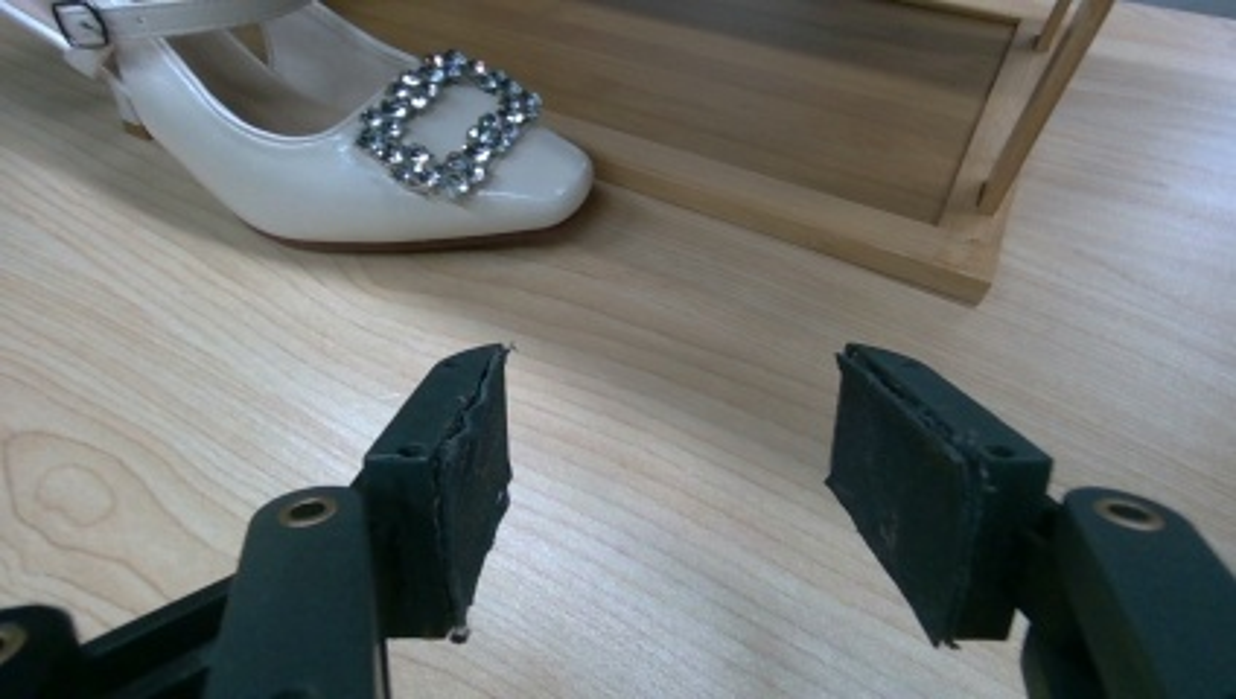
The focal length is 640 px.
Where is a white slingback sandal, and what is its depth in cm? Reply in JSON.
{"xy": [365, 147], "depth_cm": 18.4}
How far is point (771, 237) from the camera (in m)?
0.22
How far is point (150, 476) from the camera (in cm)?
15.9
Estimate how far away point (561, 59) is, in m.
0.29
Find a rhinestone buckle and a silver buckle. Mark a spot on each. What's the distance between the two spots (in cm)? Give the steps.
Rhinestone buckle: pixel (435, 176), depth ≈ 18.4 cm
Silver buckle: pixel (83, 36), depth ≈ 18.1 cm
Difference across the image ≈ 10.8 cm
Depth difference = 18.4 − 18.1 = 0.3 cm
Distance = √(difference across the image² + depth difference²) = √(10.8² + 0.3²) = 10.8 cm
